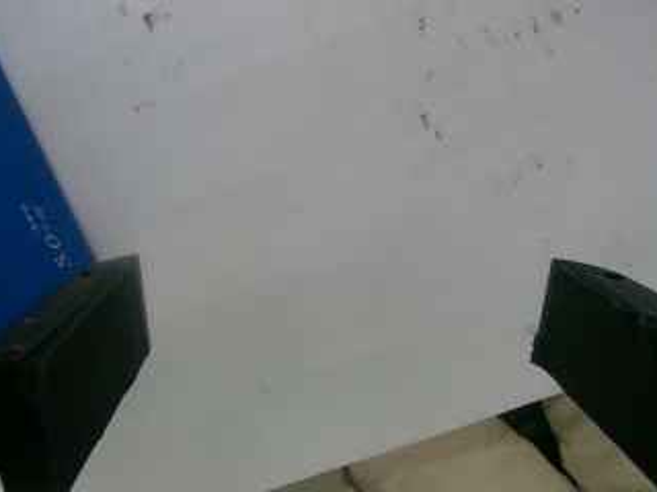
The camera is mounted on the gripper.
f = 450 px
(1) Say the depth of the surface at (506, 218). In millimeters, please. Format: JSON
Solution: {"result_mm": 233}
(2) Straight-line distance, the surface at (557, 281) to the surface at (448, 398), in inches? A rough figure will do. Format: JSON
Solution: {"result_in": 7}
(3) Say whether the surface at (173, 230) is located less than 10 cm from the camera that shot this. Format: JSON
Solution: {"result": false}
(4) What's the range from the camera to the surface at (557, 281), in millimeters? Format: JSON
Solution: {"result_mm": 93}
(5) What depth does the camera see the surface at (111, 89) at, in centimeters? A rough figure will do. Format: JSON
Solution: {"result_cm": 22}
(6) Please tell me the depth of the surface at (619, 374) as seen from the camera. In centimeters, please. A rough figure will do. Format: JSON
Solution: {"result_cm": 8}
